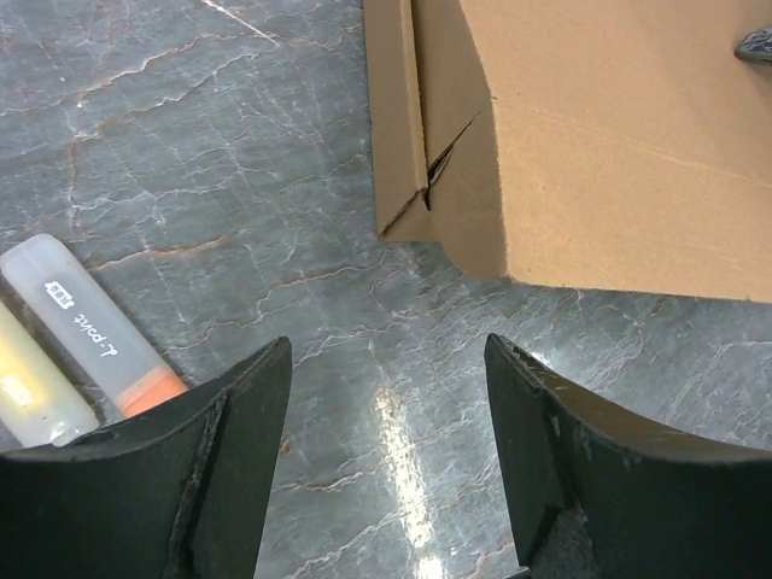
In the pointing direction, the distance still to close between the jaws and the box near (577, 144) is 2.6 in.
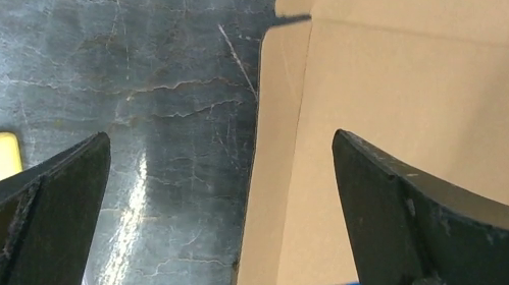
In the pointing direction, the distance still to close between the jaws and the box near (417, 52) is 4.6 in.
